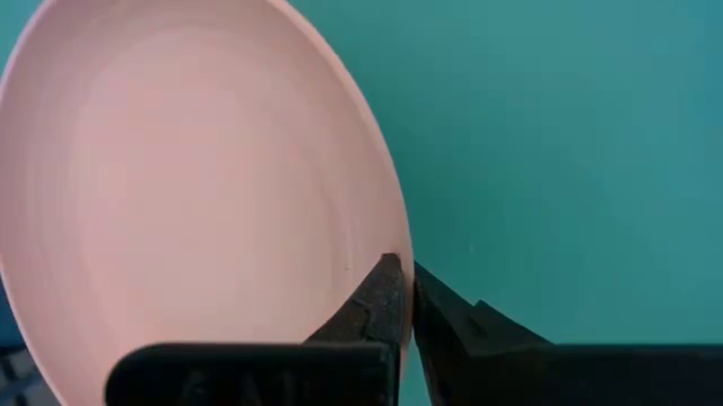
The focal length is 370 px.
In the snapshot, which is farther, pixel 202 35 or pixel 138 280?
pixel 138 280

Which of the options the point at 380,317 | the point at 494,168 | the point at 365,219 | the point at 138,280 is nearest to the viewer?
the point at 380,317

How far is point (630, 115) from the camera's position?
0.129m

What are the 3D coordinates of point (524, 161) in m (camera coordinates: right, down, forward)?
(0.062, -0.016, 0.140)

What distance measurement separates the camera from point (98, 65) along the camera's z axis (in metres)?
0.146

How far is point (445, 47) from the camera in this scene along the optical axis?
141 millimetres

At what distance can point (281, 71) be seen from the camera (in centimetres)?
12.4

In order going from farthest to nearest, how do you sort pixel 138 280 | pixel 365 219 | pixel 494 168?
pixel 138 280
pixel 494 168
pixel 365 219

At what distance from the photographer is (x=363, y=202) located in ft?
0.403

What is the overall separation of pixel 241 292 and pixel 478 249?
0.098m

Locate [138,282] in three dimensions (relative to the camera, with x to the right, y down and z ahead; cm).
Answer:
(-10.2, 3.5, 16.7)

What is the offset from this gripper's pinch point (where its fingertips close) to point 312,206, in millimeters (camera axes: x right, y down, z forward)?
(-29, -18, 26)

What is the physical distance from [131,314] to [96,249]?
0.114 ft

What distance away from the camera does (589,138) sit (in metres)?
0.133

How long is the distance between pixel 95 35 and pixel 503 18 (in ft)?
0.503

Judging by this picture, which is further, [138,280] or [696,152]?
[138,280]

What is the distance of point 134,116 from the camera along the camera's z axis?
153 mm

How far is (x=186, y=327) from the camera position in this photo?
0.532 ft

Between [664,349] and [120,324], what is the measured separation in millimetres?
202

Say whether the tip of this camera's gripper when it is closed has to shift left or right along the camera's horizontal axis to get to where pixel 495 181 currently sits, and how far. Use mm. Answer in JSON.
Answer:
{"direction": "right", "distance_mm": 41}

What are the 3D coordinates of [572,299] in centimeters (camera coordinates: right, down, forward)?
(8.2, 3.7, 14.3)

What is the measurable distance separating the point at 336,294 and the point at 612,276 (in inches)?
4.12

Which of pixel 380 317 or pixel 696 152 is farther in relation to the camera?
pixel 696 152

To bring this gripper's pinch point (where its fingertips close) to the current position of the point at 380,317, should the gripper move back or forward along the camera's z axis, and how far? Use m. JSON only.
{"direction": "back", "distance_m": 0.040}

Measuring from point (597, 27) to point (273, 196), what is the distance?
130 millimetres

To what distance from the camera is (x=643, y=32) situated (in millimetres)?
124

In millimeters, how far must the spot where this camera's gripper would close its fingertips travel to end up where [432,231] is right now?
48
